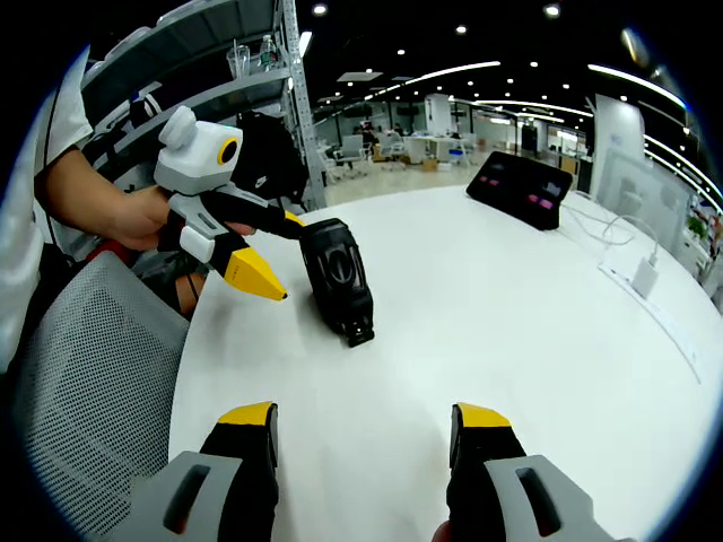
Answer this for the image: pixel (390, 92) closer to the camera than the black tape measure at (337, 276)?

No

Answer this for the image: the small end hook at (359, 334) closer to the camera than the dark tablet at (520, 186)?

Yes

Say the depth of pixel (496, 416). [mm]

79 mm or so.

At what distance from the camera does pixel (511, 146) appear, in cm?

Looks like 410.3 cm.

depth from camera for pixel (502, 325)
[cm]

Looks like 20.0 cm.

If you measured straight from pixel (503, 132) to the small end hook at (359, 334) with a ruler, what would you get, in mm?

I get 6367 mm.

